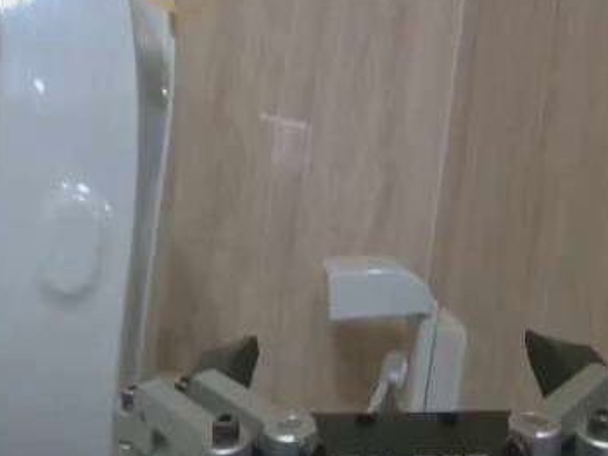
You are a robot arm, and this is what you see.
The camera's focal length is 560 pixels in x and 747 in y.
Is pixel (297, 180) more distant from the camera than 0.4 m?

yes

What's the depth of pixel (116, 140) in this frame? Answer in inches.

12.5

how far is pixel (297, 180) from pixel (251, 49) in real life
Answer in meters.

0.135

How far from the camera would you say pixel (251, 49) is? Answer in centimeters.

69.2

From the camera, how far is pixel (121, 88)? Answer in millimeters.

326

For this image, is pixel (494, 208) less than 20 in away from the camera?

no

